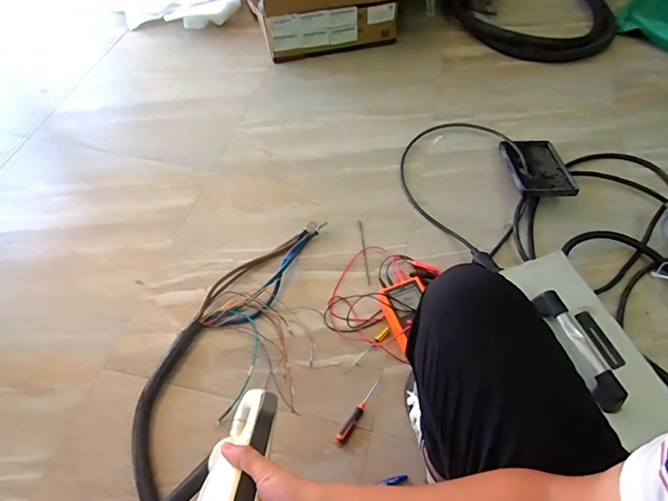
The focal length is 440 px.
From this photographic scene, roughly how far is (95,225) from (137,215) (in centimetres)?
12.2

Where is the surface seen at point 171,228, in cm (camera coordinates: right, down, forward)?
(-43.8, -5.8, 122.5)

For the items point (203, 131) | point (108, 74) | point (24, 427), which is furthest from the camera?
point (108, 74)

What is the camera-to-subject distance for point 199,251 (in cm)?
119.4

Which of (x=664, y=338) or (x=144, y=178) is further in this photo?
(x=144, y=178)

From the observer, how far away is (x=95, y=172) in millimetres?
1423

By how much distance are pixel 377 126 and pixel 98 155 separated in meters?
0.915

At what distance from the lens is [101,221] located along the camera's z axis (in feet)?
4.279

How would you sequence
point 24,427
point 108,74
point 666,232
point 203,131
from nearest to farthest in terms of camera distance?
point 24,427
point 666,232
point 203,131
point 108,74

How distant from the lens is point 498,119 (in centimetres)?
149.4

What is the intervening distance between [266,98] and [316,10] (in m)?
0.352

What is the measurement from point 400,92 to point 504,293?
4.154 ft

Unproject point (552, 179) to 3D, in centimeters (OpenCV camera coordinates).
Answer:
(62.7, -20.2, 121.2)

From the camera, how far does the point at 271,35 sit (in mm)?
1577

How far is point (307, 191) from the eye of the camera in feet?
4.147

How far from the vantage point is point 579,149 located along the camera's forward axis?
1.397 meters

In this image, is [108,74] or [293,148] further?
[108,74]

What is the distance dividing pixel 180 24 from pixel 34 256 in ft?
3.476

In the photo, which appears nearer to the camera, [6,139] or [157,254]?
[157,254]

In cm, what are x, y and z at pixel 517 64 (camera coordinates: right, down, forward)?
(69.0, -69.9, 160.0)

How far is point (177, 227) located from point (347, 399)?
65.6 cm

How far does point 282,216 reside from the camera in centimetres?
124.1

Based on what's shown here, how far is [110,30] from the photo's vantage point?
1850 millimetres
